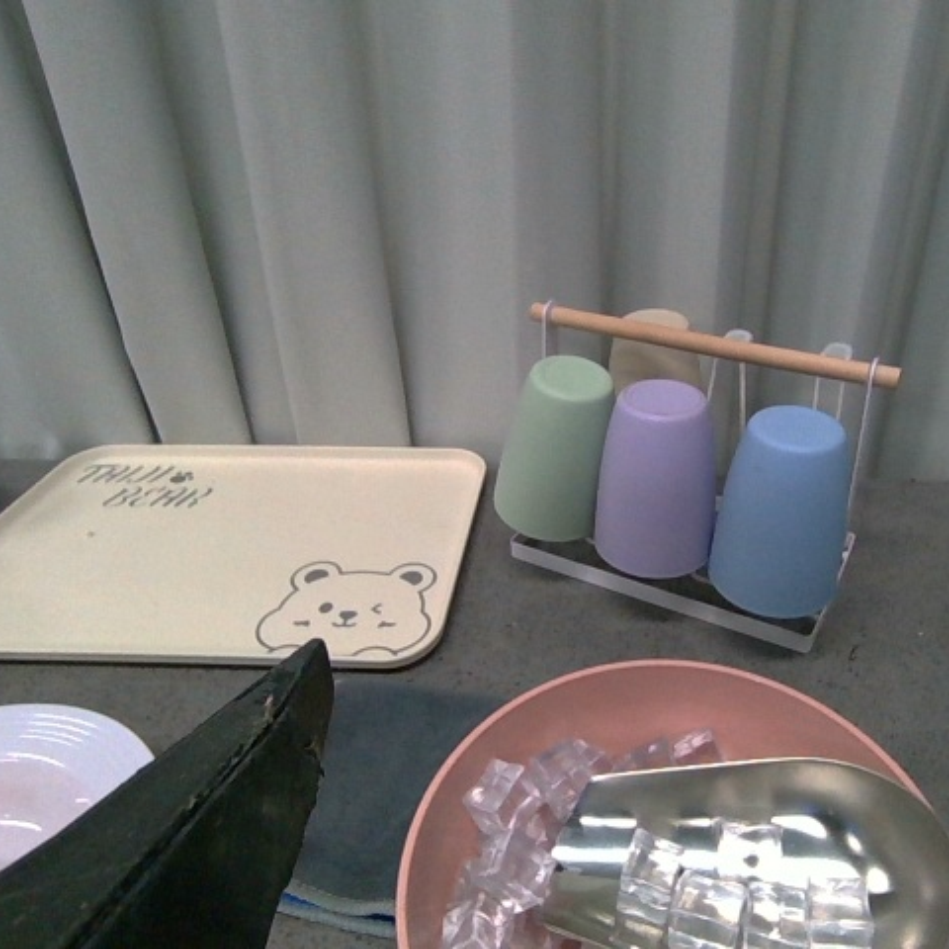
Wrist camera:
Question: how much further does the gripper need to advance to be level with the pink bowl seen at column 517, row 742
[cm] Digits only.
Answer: 16.2

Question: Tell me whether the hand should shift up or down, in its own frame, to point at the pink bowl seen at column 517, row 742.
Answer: down

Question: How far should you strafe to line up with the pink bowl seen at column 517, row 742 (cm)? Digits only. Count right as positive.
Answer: -3.3

